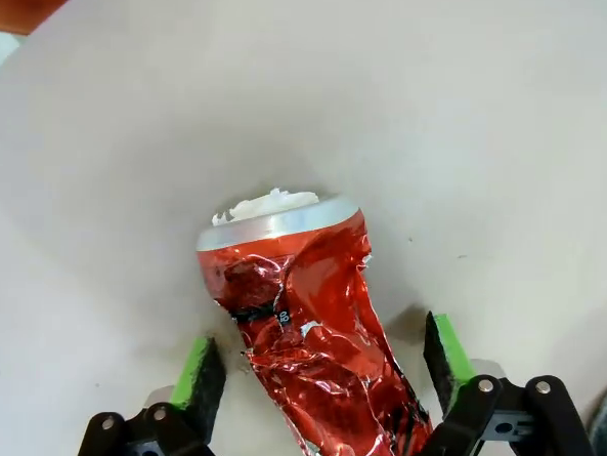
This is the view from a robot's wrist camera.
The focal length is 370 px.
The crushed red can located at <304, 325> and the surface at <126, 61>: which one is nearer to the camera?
Of the two, the crushed red can located at <304, 325> and the surface at <126, 61>, the one nearest the camera is the crushed red can located at <304, 325>.
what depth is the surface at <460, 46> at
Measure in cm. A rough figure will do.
The range from the camera to the surface at <460, 46> is 13 cm.
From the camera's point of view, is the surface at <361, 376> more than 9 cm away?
Yes
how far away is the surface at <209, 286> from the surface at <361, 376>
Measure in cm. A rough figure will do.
In the real scene, the surface at <361, 376> and the surface at <209, 286> are separated by 5 cm, point to point.
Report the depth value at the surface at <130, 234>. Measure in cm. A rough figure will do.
The camera sees the surface at <130, 234> at a depth of 14 cm.
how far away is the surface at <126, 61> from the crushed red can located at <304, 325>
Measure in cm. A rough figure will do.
The segment joining the crushed red can located at <304, 325> and the surface at <126, 61> has a length of 12 cm.
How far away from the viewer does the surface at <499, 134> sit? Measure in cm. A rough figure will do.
The photo places the surface at <499, 134> at a depth of 14 cm.
